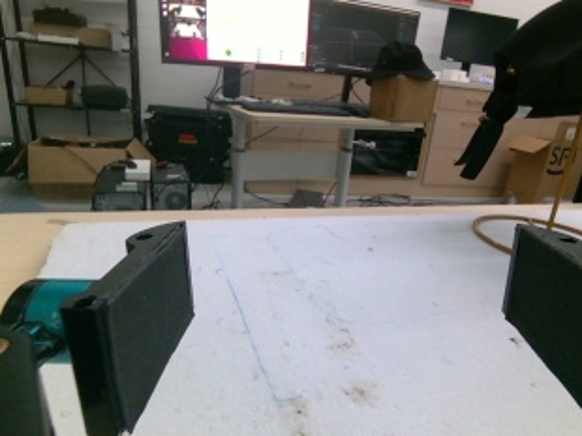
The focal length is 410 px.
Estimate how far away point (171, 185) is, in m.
1.606
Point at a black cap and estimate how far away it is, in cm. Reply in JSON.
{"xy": [400, 61], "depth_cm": 162.0}
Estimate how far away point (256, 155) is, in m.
1.893
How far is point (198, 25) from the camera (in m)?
1.528
